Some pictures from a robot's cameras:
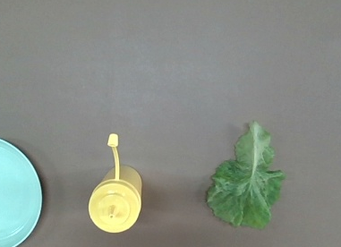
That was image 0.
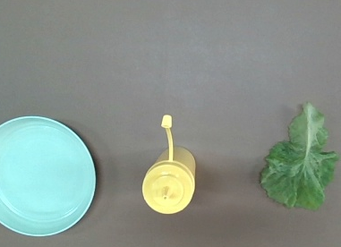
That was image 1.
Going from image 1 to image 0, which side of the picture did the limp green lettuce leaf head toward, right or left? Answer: left
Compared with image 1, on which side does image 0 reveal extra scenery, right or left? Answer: right
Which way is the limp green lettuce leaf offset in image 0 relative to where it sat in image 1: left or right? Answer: left
